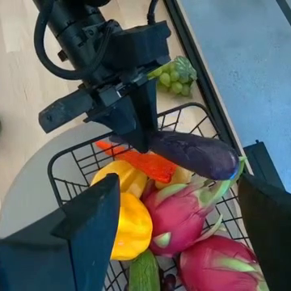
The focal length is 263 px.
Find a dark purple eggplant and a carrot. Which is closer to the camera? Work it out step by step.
Dark purple eggplant: pixel (193, 151), depth ≈ 23.6 cm
Carrot: pixel (142, 162), depth ≈ 36.7 cm
Comparison: 23.6 < 36.7
Closer to the camera: dark purple eggplant
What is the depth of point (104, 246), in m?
0.085
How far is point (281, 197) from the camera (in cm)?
8.2
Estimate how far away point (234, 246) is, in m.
0.323
